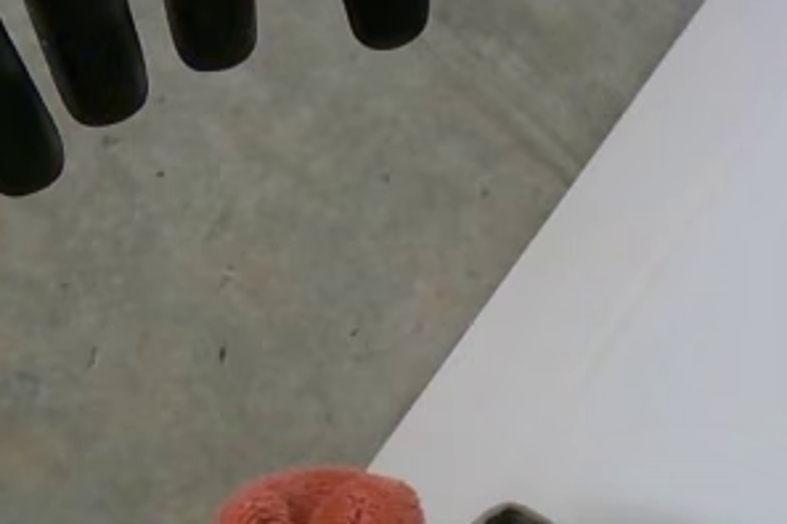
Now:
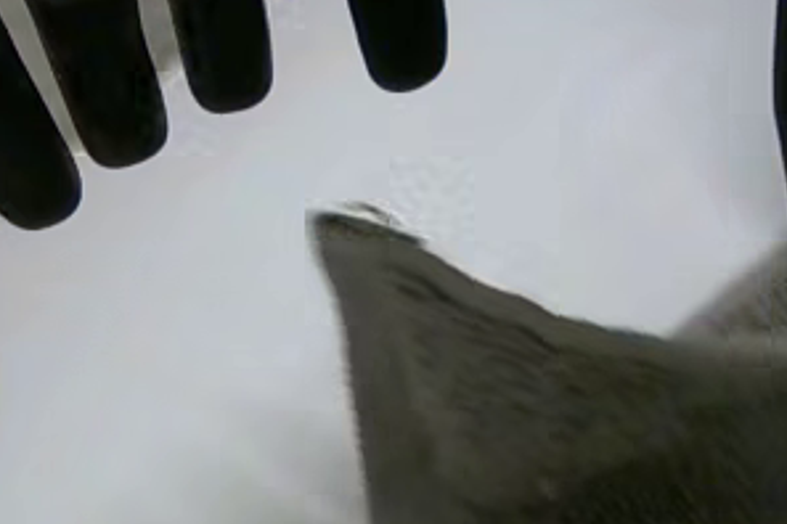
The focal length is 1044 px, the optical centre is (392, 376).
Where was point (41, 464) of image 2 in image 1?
[711, 519]
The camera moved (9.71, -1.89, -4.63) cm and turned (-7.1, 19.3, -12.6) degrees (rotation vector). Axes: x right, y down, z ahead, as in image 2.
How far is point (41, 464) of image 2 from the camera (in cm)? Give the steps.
In image 1: (711, 519)
Lens distortion: small
Corrected for the turn = (711, 519) rotated by (7.1, -19.3, 12.6) degrees = (328, 411)
Disparity in x = 328 − 41 = 287 px
Pixels from centre = 328 − 392 = -64 px
Depth = (focal length × move right − pixels from centre × move ahead) ÷ disparity = (1044 × 9.71 − (-64) × (-4.63)) ÷ 287 = (10137.24 − 296.32) ÷ 287 = 9840.92 ÷ 287 = 34.3 cm
